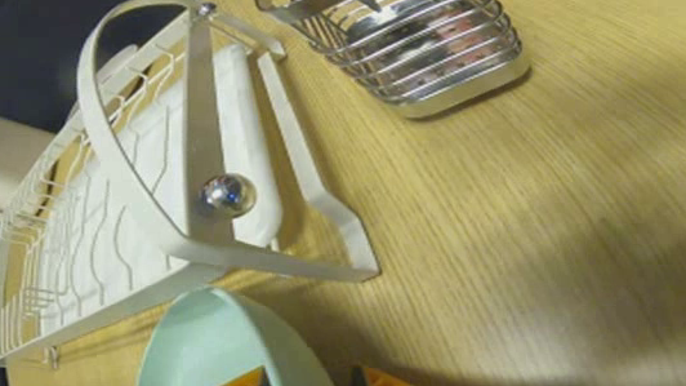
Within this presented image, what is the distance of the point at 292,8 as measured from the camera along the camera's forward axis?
0.465 feet

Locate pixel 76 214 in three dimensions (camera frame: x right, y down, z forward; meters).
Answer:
(-0.289, 0.022, 0.396)

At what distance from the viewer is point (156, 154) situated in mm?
325

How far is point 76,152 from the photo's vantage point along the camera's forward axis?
518mm

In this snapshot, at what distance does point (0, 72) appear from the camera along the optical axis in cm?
63.6

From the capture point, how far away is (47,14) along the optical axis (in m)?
0.569

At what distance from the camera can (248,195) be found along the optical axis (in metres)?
0.150

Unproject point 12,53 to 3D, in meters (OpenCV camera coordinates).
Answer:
(-0.644, -0.347, 0.611)

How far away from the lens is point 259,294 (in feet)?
0.748

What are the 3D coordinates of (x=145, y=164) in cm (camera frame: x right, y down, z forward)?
(-16.7, -3.1, 33.1)

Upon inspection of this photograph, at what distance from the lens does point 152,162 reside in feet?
1.061

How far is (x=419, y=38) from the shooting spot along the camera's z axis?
166 mm
